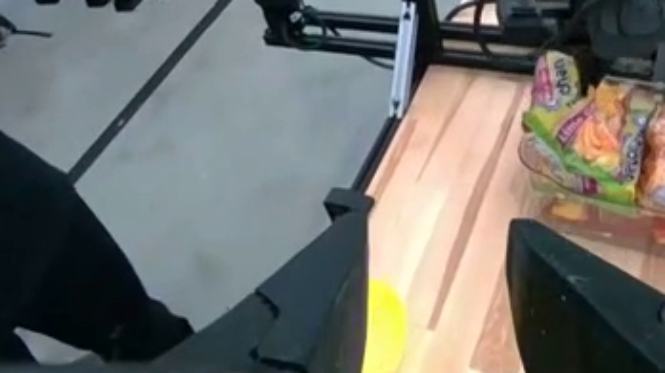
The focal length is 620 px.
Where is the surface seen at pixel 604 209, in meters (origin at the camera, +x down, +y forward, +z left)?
(0.023, 0.596, -0.269)

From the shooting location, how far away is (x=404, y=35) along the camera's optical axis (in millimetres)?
803

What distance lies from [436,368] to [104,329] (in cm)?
70.8

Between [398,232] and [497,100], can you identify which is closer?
[398,232]

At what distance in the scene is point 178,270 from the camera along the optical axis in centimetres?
176.5

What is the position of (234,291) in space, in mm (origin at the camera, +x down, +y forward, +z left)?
(271, 1676, 253)

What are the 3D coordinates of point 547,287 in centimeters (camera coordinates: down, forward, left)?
(1.4, 8.4, -3.0)

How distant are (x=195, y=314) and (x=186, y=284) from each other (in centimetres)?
10.3

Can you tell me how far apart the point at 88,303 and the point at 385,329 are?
60.4cm

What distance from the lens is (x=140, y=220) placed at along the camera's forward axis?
1923 mm

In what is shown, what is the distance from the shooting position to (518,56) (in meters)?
0.812

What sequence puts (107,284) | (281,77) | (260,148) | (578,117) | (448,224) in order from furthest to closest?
(281,77) > (260,148) > (107,284) > (448,224) > (578,117)

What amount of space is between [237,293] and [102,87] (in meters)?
1.168

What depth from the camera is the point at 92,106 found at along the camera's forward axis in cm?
233.9

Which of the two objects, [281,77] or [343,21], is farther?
[281,77]

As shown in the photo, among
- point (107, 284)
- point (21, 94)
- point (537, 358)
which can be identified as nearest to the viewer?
point (537, 358)

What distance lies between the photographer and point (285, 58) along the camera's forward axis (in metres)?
2.234

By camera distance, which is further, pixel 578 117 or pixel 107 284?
pixel 107 284

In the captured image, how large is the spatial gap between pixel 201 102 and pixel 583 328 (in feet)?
7.239

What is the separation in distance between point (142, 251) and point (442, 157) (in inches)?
50.99

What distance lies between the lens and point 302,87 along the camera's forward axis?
2111 millimetres

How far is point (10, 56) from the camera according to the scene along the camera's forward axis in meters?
2.725

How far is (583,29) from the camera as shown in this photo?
517 millimetres
